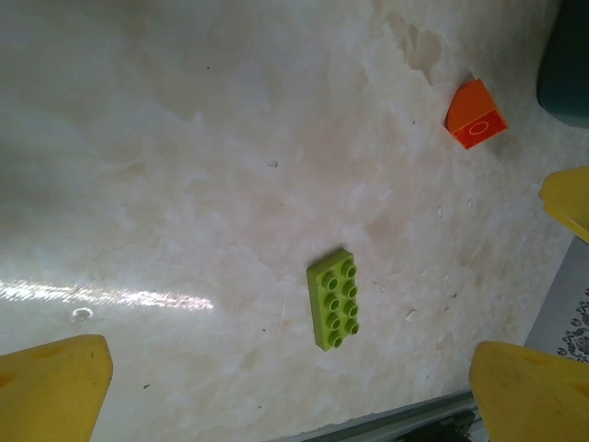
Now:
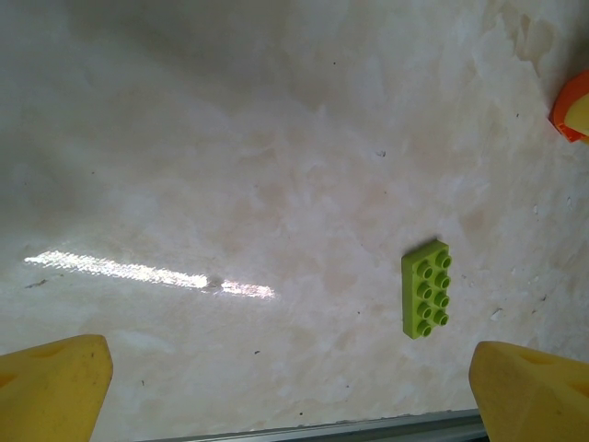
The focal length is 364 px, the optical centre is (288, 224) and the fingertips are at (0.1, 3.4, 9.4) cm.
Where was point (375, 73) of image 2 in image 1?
[256, 79]
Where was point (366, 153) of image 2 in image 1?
[255, 164]
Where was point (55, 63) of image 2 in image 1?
out of view
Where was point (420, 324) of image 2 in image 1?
[330, 335]
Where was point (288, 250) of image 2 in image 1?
[172, 272]
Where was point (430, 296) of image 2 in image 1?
[337, 306]
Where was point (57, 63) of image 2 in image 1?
out of view
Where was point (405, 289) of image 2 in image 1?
[313, 301]
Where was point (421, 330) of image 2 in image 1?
[332, 341]
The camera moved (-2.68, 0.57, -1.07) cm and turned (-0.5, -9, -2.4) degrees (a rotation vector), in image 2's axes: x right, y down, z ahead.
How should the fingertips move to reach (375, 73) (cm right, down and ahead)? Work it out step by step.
In image 1: (256, 79)
Lens distortion: small
Corrected for the turn = (256, 79) rotated by (0.5, 9, 2.4) degrees = (319, 75)
Shift in x = 319 − 375 = -56 px
Pixels from centre = 319 − 288 = 31 px
Depth = (focal length × move right − pixels from centre × move ahead) / shift = (364 × (-2.68) − 31 × (-1.07)) / (-56) = (-975.52 − (-33.17)) / (-56) = -942.35 / (-56) = 16.8 cm
Right of the camera = (x − centre x) × depth / focal length = (375 − 288) × 16.8 / 364 = 4.0 cm
Down from the camera = (y − centre y) × depth / focal length = (73 − 224) × 16.8 / 364 = -7.0 cm
Offset = (right, down, depth) − fingertips = (4.0, -7.0, 16.8) − (0.1, 3.4, 9.4) = (3.9, -10.4, 7.4) cm
Would the fingertips close on that exact spot? no
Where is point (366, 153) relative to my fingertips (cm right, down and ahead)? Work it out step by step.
In image 1: (255, 164)
Lens distortion: small
Corrected for the turn = (255, 164) rotated by (0.5, 9, 2.4) degrees = (315, 161)
Shift in x = 315 − 366 = -51 px
Pixels from centre = 315 − 288 = 27 px
Depth = (focal length × move right − pixels from centre × move ahead) / shift = (364 × (-2.68) − 27 × (-1.07)) / (-51) = (-975.52 − (-28.89)) / (-51) = -946.63 / (-51) = 18.6 cm
Right of the camera = (x − centre x) × depth / focal length = (366 − 288) × 18.6 / 364 = 4.0 cm
Down from the camera = (y − centre y) × depth / focal length = (153 − 224) × 18.6 / 364 = -3.6 cm
Offset = (right, down, depth) − fingertips = (4.0, -3.6, 18.6) − (0.1, 3.4, 9.4) = (3.9, -7.0, 9.2) cm
Would the fingertips close on that exact spot? no
